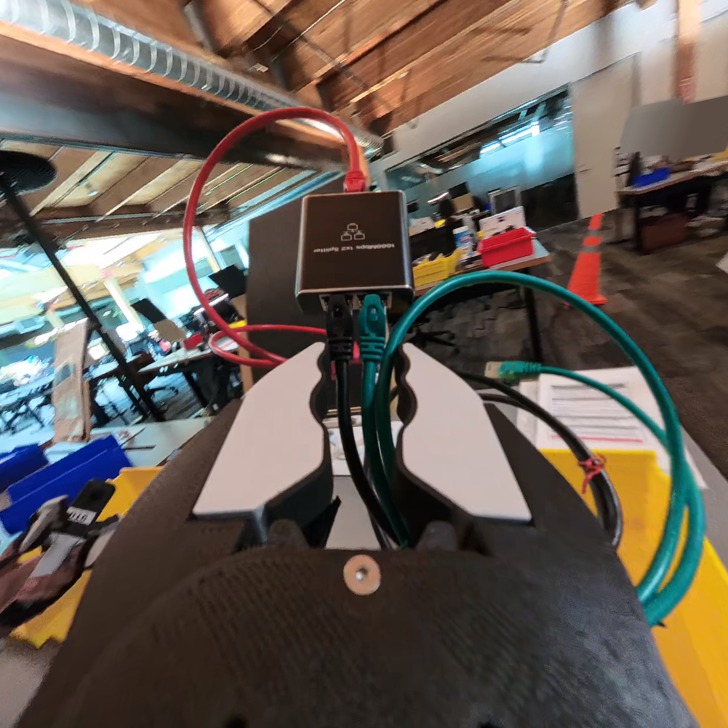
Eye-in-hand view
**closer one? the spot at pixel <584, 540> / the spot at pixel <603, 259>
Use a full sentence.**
Comparing how far the spot at pixel <584, 540> and the spot at pixel <603, 259> are from the camera, the nearer is the spot at pixel <584, 540>.

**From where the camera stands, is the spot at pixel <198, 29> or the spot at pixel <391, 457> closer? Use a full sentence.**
Between the spot at pixel <198, 29> and the spot at pixel <391, 457>, the one that comes first in depth is the spot at pixel <391, 457>.

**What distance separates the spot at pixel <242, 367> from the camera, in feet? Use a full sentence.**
Relative to the camera, the spot at pixel <242, 367> sits at a depth of 2.2 ft.

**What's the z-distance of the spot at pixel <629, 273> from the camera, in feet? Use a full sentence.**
The spot at pixel <629, 273> appears at a camera distance of 9.7 ft.

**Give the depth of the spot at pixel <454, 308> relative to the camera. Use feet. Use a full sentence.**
The estimated depth of the spot at pixel <454, 308> from the camera is 12.5 ft.

